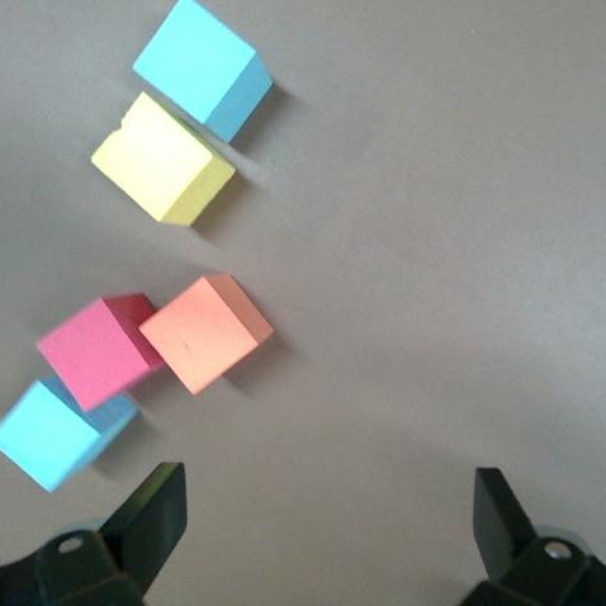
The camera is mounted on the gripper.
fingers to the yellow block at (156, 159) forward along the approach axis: 0.178 m
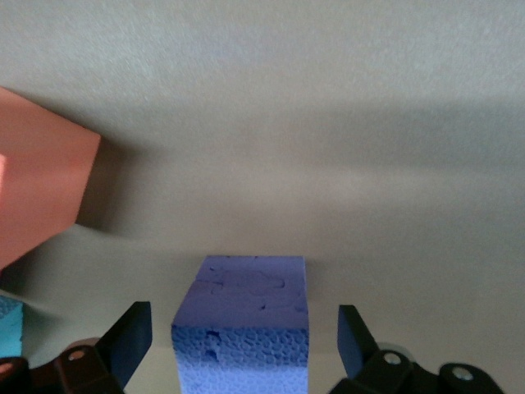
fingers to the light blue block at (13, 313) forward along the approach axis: 0.041 m
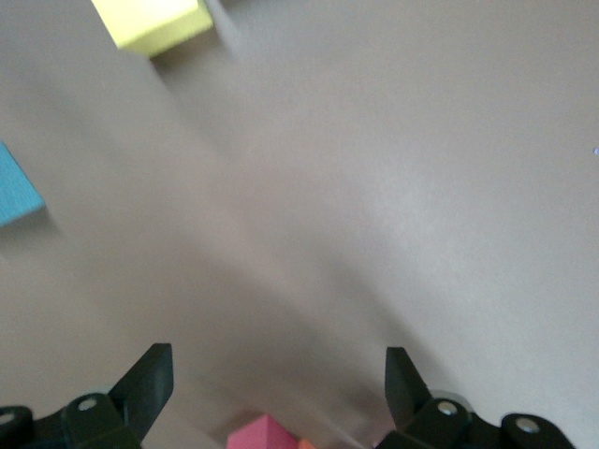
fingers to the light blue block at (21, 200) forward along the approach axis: 0.138 m
